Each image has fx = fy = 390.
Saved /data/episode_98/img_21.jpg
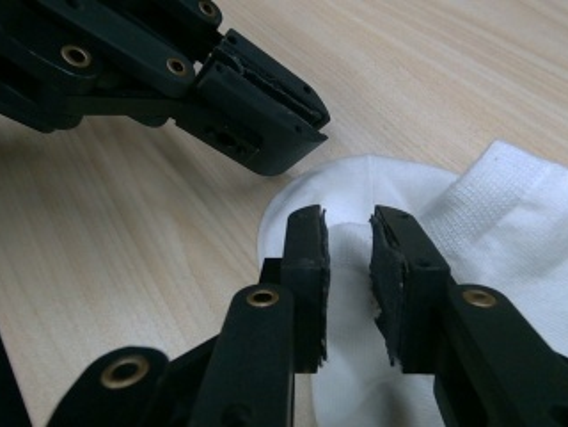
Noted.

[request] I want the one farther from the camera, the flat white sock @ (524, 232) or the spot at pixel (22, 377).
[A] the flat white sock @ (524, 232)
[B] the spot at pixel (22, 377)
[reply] B
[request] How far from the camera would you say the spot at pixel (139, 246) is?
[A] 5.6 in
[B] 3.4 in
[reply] A
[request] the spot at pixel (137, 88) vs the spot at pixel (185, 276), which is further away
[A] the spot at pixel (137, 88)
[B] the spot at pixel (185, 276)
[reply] B
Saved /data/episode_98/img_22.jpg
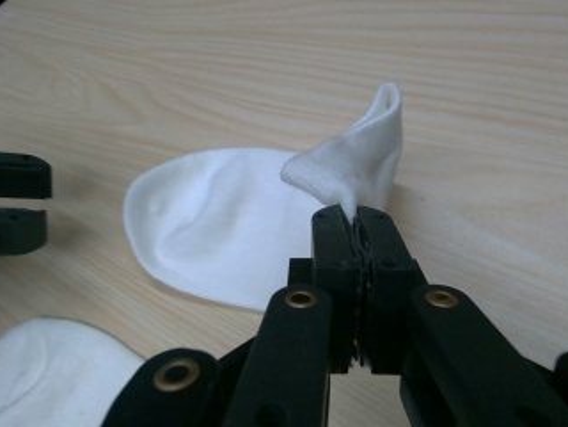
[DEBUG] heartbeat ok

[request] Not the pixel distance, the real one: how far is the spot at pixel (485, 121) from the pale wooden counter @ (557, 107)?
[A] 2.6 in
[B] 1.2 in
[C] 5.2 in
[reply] B
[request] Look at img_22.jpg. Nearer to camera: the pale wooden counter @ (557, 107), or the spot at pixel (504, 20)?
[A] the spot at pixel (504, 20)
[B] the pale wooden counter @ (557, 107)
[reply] B
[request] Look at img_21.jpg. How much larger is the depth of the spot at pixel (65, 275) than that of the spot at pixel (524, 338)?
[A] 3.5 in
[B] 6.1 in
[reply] A
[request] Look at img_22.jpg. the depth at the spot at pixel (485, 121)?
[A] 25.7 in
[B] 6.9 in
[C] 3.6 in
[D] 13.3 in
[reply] B
